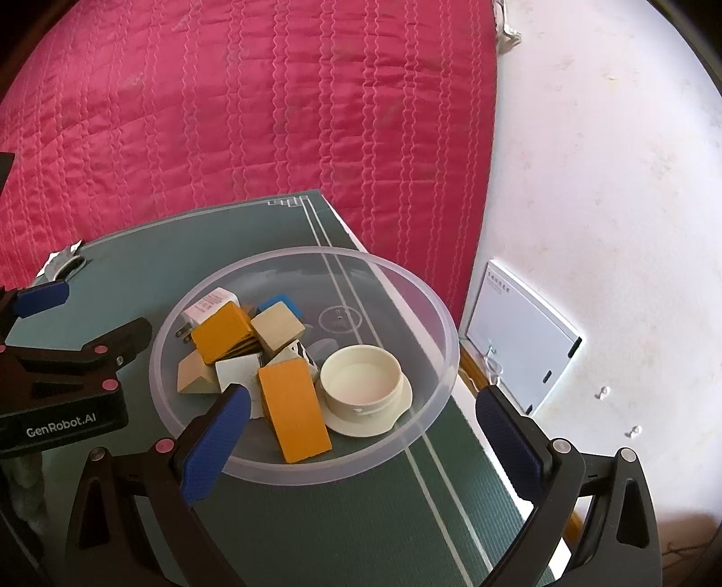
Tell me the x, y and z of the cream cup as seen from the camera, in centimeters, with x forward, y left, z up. 16.9, 0.0, -4.5
